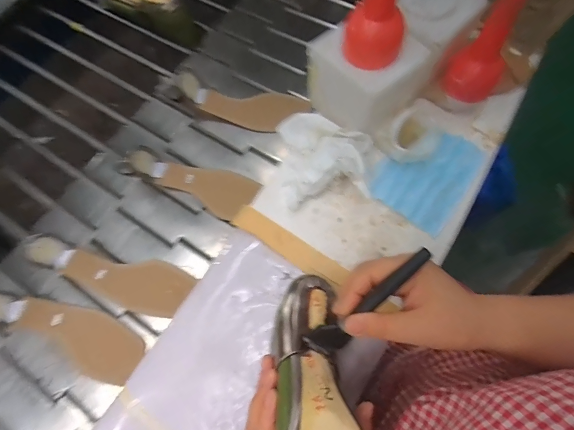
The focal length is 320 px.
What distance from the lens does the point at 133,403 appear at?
386 mm

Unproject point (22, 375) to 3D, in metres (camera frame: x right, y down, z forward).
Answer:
(-0.372, 0.226, 0.453)

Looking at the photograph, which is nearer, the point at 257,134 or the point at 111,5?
the point at 257,134

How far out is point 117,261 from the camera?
495 mm

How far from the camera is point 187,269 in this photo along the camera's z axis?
487 mm

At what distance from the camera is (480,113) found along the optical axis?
0.47m

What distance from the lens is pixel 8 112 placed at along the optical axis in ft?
2.47

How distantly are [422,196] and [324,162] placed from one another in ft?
0.48

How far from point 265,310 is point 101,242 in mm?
296

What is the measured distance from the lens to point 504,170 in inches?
36.48

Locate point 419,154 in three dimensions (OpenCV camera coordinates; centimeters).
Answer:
(18.2, -8.3, 44.4)

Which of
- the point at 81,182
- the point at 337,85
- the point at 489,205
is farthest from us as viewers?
the point at 489,205

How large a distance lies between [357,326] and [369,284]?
0.117 ft

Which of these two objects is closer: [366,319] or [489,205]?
[366,319]

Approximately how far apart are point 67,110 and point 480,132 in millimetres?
907

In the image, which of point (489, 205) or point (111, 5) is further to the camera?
point (489, 205)

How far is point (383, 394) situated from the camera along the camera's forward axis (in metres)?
0.40

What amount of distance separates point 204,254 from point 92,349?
0.652ft

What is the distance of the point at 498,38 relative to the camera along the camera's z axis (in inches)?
15.21

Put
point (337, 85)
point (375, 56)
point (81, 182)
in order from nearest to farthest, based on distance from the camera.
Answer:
point (375, 56) < point (337, 85) < point (81, 182)

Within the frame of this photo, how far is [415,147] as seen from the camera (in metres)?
0.45

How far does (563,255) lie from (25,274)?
98.4cm

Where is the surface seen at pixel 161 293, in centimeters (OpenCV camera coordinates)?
(-18.7, 11.6, 47.8)
